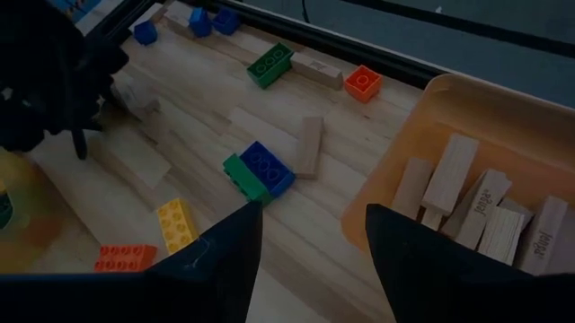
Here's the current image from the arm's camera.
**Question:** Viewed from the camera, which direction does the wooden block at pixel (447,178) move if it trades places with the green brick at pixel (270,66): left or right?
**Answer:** left

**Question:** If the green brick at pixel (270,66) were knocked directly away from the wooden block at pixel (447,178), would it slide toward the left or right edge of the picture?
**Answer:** left

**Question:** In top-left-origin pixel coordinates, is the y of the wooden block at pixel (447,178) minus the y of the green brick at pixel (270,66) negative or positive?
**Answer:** positive

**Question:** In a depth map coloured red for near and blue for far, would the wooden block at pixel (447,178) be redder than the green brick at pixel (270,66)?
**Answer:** yes

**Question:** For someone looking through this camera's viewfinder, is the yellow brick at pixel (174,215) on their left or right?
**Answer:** left

